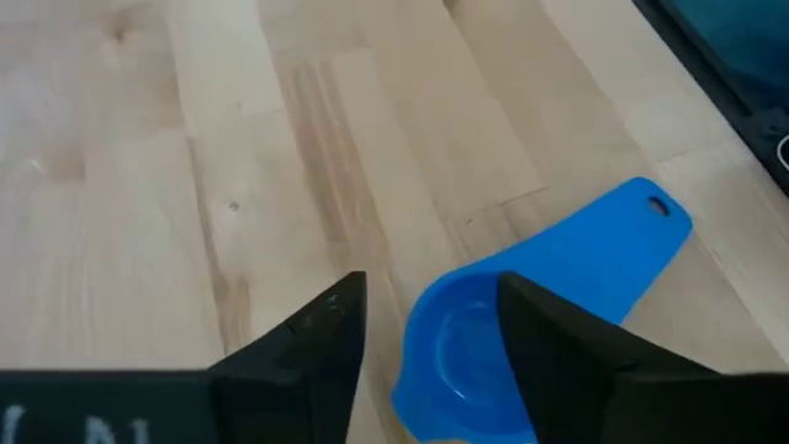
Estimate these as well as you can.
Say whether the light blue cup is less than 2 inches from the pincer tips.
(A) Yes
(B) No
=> (B)
